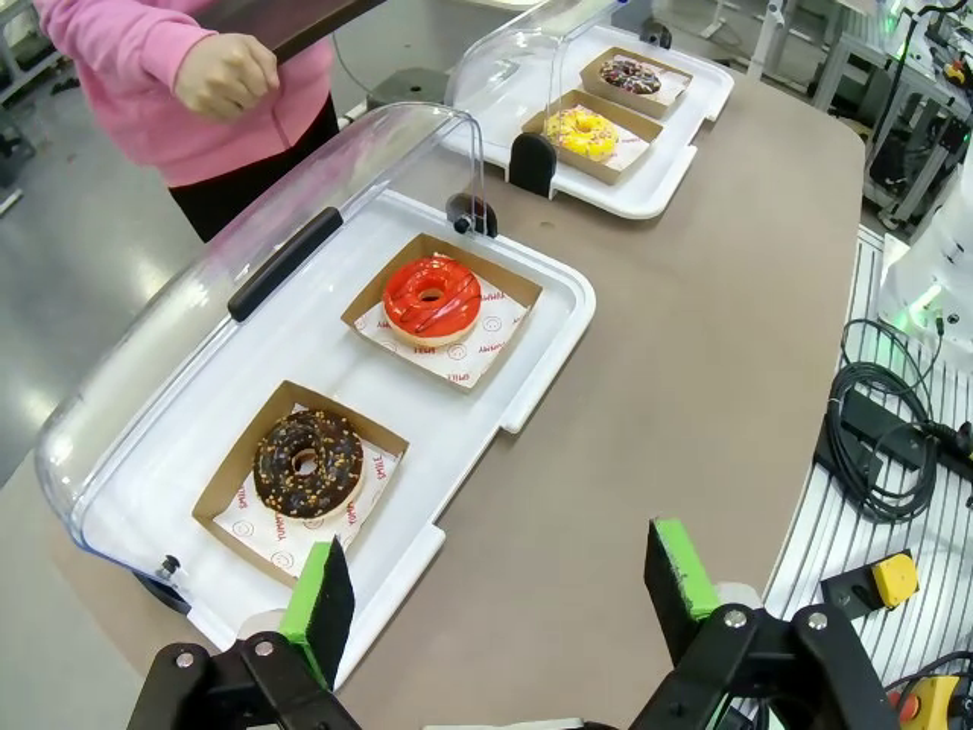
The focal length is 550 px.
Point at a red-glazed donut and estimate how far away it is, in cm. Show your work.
Position in the image: (431, 297)
Endpoints: (383, 301), (479, 301)
Size in pixels = 479 - 383 = 96 px
Actual size ≈ 8.7 cm
Depth = focal length · actual size / size in pixels = 550 · 8.7 / 96 = 49.8 cm
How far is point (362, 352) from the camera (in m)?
0.503
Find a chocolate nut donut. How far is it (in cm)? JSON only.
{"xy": [309, 457], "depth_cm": 42.7}
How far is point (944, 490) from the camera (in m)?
0.583
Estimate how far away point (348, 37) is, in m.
2.490
